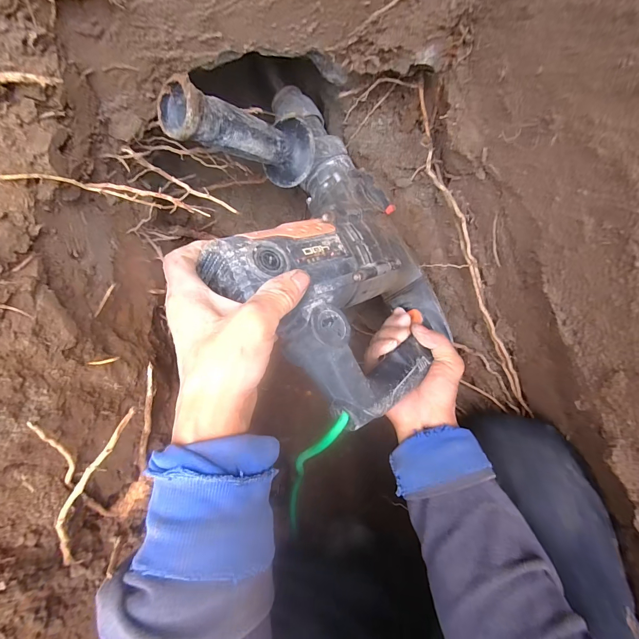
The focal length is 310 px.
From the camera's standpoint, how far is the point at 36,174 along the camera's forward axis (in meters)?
0.186

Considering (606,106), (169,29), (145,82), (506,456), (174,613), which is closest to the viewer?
(174,613)

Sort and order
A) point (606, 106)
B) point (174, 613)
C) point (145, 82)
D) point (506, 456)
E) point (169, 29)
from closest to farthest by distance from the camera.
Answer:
point (174, 613)
point (606, 106)
point (169, 29)
point (145, 82)
point (506, 456)

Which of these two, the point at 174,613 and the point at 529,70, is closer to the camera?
the point at 174,613

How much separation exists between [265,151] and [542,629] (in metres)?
0.414

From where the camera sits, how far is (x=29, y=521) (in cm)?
19.2

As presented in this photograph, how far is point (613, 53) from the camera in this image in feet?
0.524

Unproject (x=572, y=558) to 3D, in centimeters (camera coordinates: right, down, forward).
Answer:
(20.4, 19.3, 25.3)

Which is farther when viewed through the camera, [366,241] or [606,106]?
[366,241]

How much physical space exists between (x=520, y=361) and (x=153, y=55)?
1.390 ft

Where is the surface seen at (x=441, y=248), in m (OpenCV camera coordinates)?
(0.144, -0.084, 0.372)

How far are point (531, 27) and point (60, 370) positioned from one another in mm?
367

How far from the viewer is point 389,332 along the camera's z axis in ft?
1.040

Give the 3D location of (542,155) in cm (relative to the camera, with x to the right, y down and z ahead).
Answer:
(15.7, -11.6, 22.1)

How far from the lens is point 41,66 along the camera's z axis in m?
0.173

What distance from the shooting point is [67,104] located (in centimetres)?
19.2

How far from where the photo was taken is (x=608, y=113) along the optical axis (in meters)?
0.172

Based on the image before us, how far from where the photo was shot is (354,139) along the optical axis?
395mm

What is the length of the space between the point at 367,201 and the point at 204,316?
22.0 cm

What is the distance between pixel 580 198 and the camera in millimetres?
206

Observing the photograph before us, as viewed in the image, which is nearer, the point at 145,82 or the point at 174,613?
the point at 174,613

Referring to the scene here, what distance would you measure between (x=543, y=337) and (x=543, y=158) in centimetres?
16.3

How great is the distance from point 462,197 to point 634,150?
171mm
